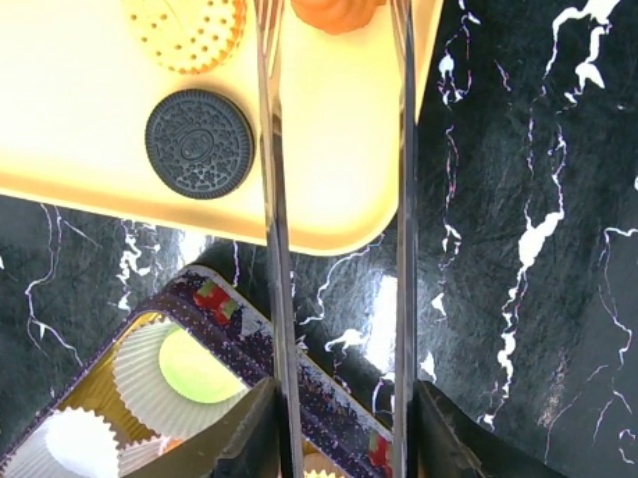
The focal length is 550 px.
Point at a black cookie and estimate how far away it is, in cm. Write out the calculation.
Location: (199, 136)
Edges: (200, 91), (200, 198)
Span in the image = 198 - 91 = 107 px
Real span ~ 4.4 cm
Depth = focal length * real span / span in the image = 550 * 4.4 / 107 = 22.6 cm
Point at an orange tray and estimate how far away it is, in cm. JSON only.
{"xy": [32, 88], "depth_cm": 23.7}
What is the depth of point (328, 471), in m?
0.288
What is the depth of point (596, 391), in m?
0.275
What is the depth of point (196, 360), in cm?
27.2
